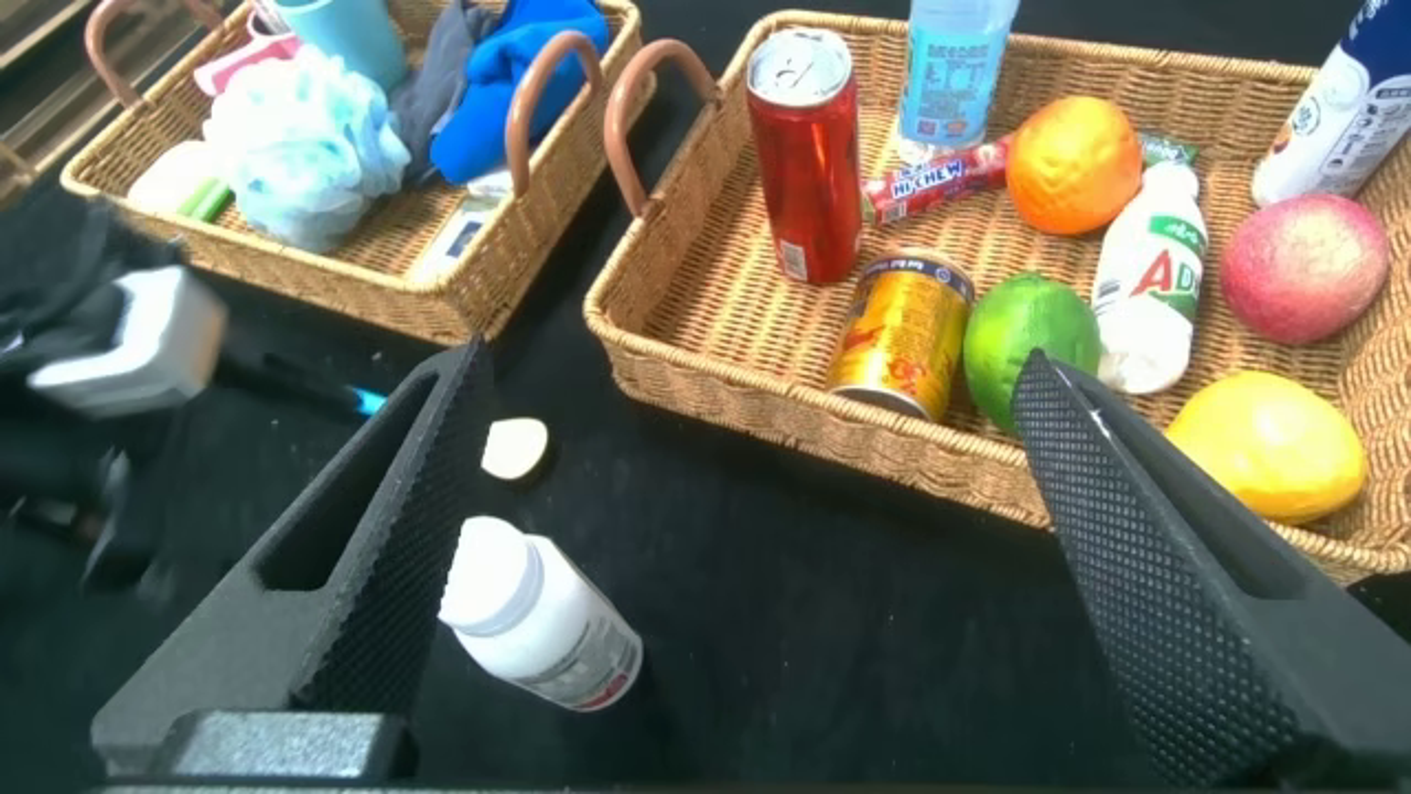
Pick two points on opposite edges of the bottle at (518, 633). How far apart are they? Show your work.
Real span ≈ 5.0 cm
Edge pixels: (484, 668), (581, 572)
Span in pixels = √((581 − 484)² + (668 − 572)²) = 136 px
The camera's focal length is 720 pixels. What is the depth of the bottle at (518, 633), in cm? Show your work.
Distance from the camera = focal length × real span ÷ span in pixels = 720 × 5.0 ÷ 136 = 26.5 cm
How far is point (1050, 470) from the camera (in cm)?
11.8
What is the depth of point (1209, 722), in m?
0.078
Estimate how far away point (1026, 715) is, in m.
0.329
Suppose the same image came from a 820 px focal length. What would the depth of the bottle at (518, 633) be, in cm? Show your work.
Distance from the camera = focal length × real span ÷ span in pixels = 820 × 5.0 ÷ 136 = 30.1 cm
